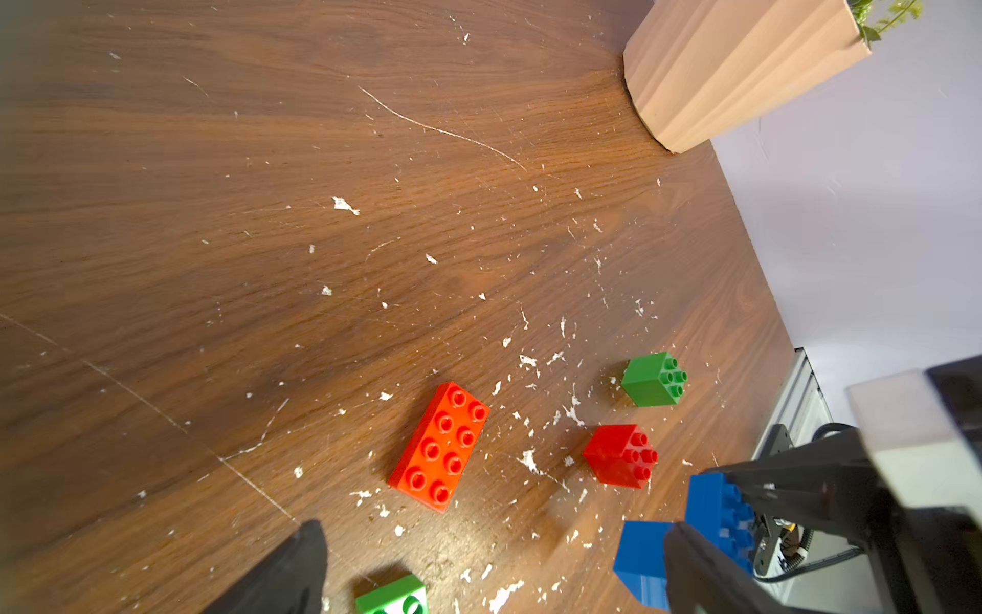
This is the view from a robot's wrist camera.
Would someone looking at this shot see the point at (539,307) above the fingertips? yes
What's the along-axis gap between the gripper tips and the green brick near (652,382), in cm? 18.0
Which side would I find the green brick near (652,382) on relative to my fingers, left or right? right
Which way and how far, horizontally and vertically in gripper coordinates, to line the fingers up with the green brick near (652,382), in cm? 13.8 right, 8.6 down
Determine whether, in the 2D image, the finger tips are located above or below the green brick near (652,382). below
